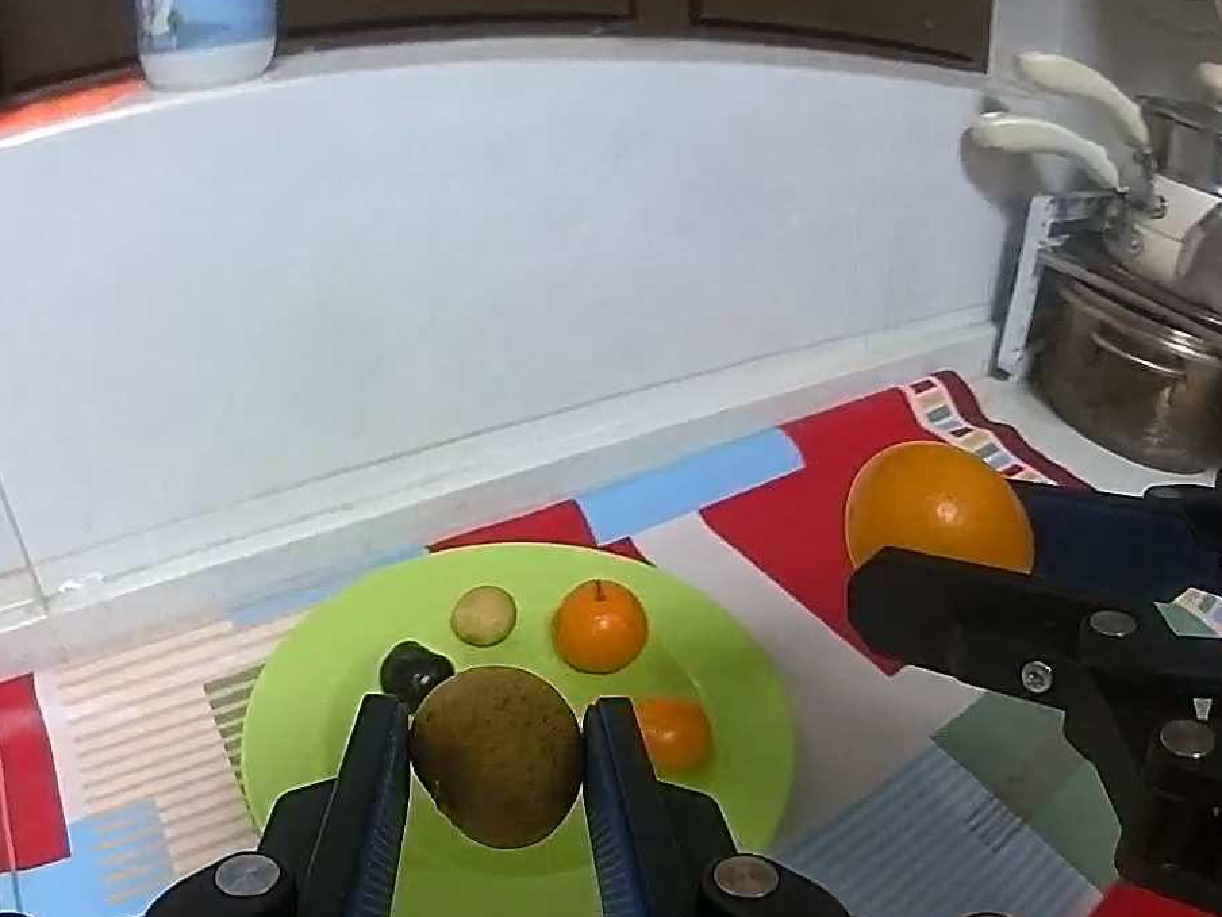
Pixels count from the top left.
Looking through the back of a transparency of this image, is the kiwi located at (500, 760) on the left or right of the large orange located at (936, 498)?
right

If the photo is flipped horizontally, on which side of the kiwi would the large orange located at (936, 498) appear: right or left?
left

